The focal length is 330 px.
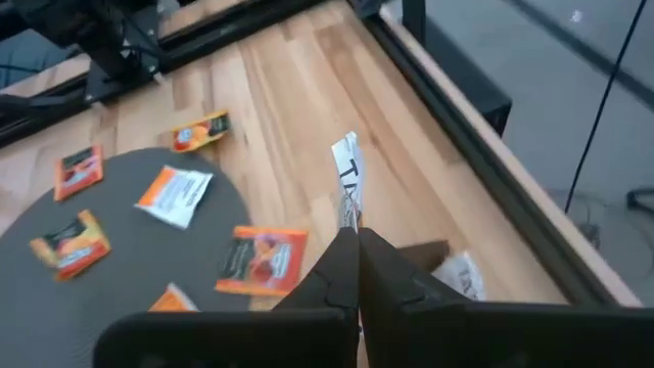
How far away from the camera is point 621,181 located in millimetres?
1045

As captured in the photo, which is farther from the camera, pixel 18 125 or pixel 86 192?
pixel 18 125

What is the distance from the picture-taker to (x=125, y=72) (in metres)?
0.506

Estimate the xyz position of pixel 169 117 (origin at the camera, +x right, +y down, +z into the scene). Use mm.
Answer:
(-218, -97, 465)

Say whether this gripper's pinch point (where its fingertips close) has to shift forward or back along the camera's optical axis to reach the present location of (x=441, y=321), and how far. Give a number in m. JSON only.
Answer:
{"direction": "back", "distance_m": 0.062}

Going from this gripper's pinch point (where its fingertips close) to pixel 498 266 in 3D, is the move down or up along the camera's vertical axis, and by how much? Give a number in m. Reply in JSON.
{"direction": "down", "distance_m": 0.046}

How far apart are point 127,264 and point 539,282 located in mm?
386

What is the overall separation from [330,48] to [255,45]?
0.409 ft

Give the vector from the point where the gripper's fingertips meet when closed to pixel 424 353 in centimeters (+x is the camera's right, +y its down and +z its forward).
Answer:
(0.5, 0.8, -5.7)

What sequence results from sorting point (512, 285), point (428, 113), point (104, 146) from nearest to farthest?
point (512, 285) → point (428, 113) → point (104, 146)

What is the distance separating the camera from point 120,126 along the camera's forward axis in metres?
0.483

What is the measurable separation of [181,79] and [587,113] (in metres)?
1.367

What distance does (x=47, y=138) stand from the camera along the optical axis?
1.689ft

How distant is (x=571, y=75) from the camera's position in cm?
129.4

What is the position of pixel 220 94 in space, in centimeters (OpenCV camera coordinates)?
(-14.5, -12.8, 46.2)

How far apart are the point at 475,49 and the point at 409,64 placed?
4.396ft

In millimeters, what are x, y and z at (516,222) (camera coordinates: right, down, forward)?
(160, 30, 273)

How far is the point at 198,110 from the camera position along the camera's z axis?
17.96 inches

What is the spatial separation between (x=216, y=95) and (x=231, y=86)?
0.025 meters

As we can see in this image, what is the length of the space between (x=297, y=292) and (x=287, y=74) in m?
0.424

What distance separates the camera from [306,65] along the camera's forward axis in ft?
1.469

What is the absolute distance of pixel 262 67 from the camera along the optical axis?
0.471 metres

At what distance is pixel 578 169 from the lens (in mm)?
1009

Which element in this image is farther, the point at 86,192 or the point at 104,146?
the point at 104,146

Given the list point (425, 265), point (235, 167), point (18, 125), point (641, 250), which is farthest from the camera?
point (641, 250)

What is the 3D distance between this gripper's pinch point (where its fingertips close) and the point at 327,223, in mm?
212
